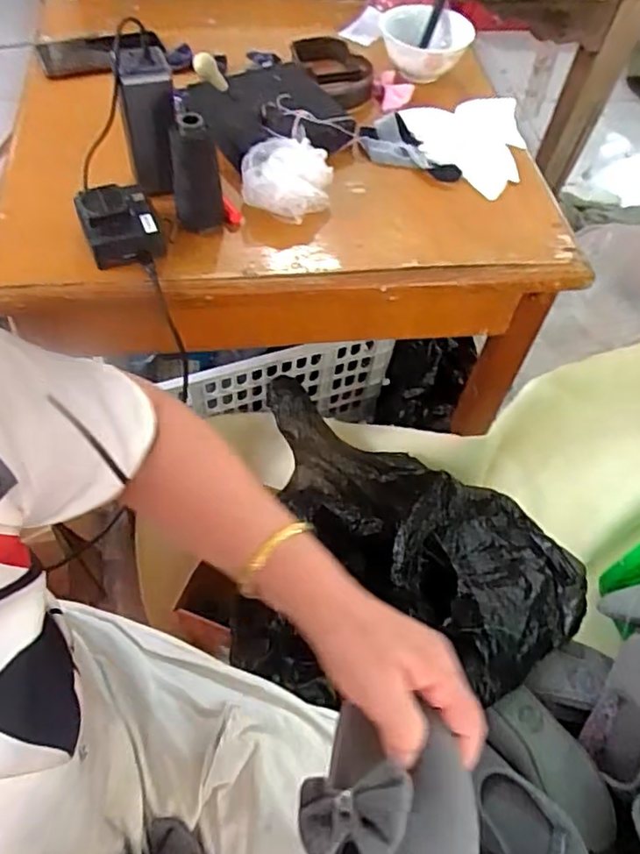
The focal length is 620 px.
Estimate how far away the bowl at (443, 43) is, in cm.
82.6
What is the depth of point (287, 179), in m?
0.64
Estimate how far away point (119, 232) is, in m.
0.58
